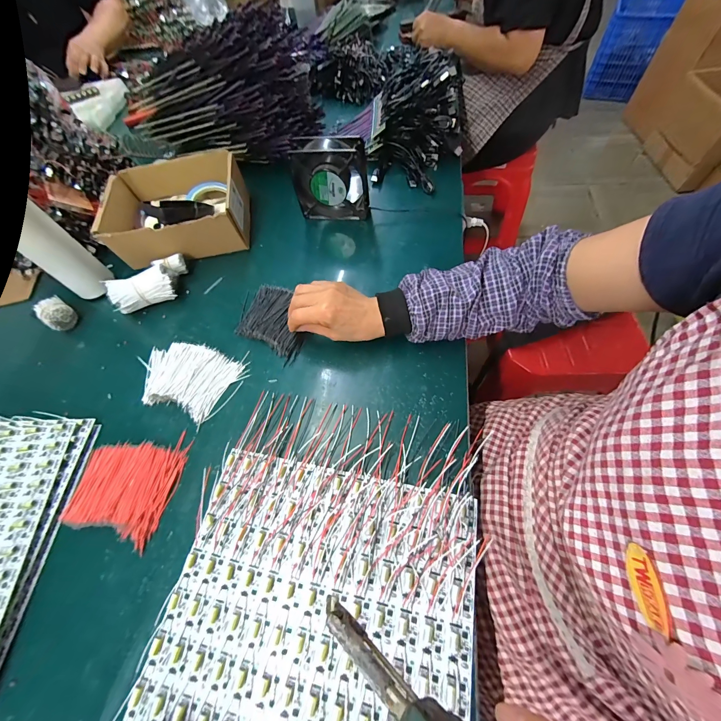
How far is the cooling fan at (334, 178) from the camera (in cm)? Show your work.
Edges: (329, 136), (329, 220)
Physical size ≈ 14.3 cm
Size in pixels = 220 − 136 = 84 px
Focal length ≈ 310 px
Distance = focal length × physical size / size in pixels = 310 × 14.3 / 84 = 52.8 cm
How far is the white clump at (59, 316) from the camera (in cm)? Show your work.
Edges: (39, 301), (74, 328)
Physical size ≈ 7.1 cm
Size in pixels = √((74 − 39)² + (328 − 301)²) = 44 px
Distance = focal length × physical size / size in pixels = 310 × 7.1 / 44 = 50.0 cm
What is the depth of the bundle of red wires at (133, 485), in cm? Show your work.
Edges: (184, 431), (130, 541)
Physical size ≈ 14.6 cm
Size in pixels = √((184 − 130)² + (541 − 431)²) = 123 px
Distance = focal length × physical size / size in pixels = 310 × 14.6 / 123 = 36.8 cm
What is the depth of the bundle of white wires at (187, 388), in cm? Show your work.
Edges: (141, 361), (223, 394)
Physical size ≈ 12.3 cm
Size in pixels = √((223 − 141)² + (394 − 361)²) = 88 px
Distance = focal length × physical size / size in pixels = 310 × 12.3 / 88 = 43.3 cm
